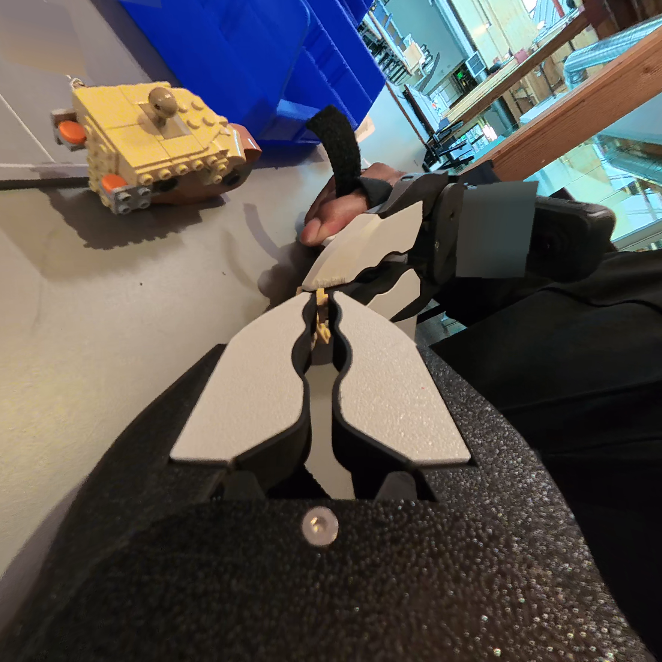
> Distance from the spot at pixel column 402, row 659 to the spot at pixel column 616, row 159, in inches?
Approx. 230.1 inches.
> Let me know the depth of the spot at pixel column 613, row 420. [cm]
Approx. 21.1 centimetres.
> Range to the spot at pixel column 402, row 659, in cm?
Approx. 3.9 centimetres.
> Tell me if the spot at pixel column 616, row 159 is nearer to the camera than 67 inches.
Nope.
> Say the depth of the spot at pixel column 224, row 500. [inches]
Approx. 2.2 inches.
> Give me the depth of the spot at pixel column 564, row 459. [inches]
Approx. 8.2 inches.
